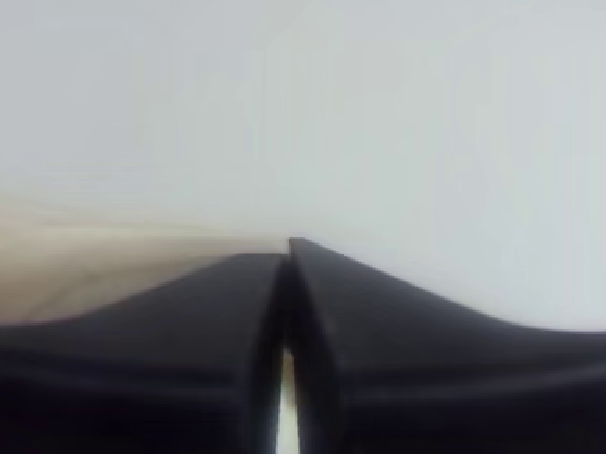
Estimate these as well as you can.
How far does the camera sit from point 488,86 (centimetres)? Around 22 cm.
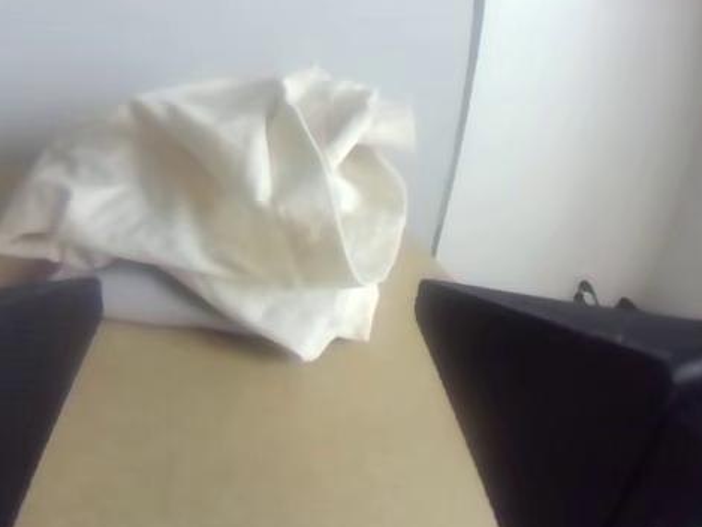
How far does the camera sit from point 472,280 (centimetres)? Around 110 cm.
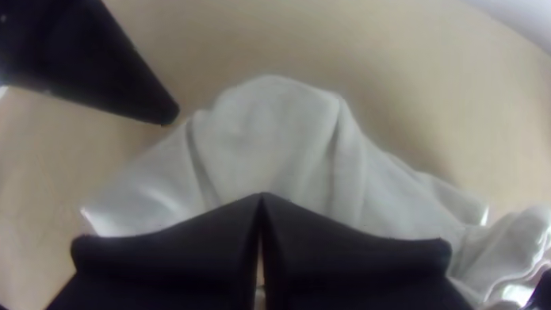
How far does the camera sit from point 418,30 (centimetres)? Around 24 cm.
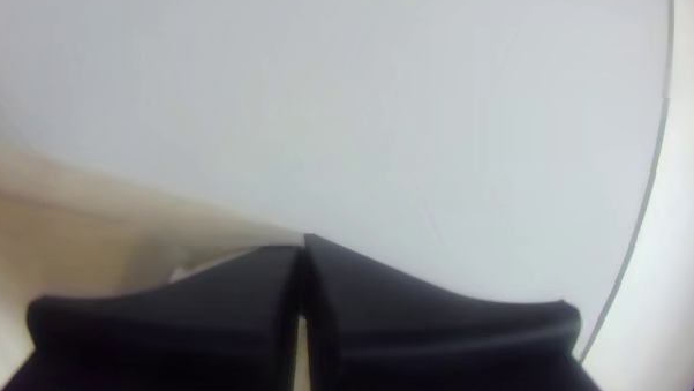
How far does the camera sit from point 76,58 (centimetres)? Around 39 cm.
